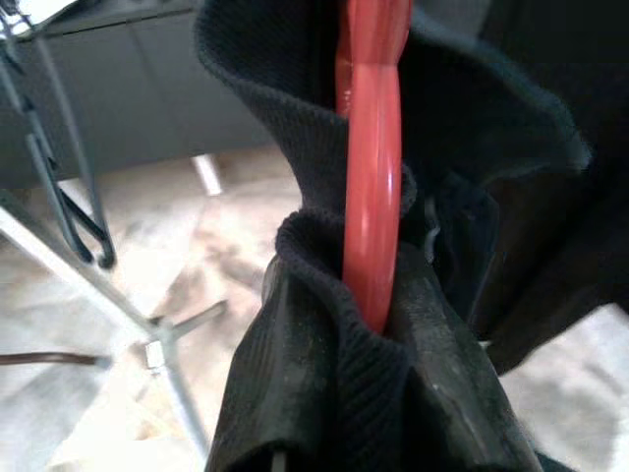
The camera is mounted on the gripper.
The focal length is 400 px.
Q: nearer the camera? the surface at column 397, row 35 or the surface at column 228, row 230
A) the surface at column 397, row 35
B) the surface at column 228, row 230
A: A
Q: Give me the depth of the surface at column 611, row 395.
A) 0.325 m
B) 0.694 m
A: B
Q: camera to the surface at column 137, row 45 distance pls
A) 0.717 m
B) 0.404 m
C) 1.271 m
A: A
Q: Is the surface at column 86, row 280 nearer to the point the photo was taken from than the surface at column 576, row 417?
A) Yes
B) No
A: A
